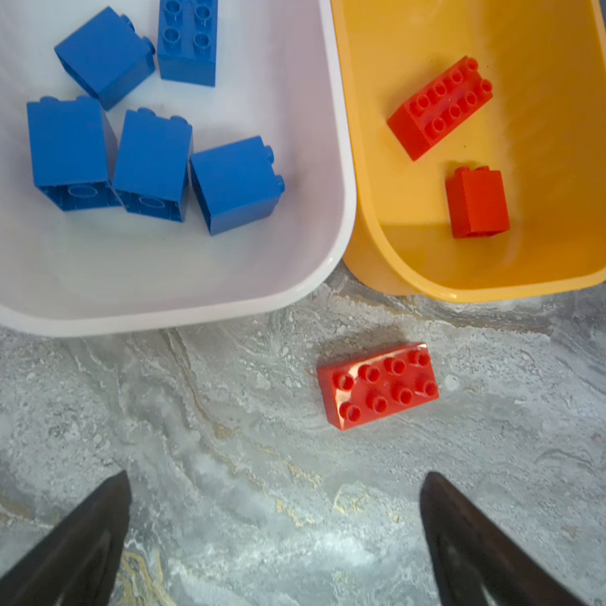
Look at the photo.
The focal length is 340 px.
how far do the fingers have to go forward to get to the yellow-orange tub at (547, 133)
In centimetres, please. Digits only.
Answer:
17.6
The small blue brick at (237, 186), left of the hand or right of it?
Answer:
left
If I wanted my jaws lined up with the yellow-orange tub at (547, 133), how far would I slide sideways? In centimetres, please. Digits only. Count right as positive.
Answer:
17.8
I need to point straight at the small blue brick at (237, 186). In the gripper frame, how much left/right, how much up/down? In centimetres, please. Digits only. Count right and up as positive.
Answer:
-1.7, 5.7
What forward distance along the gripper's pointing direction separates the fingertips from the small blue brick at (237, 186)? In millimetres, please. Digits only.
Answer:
116
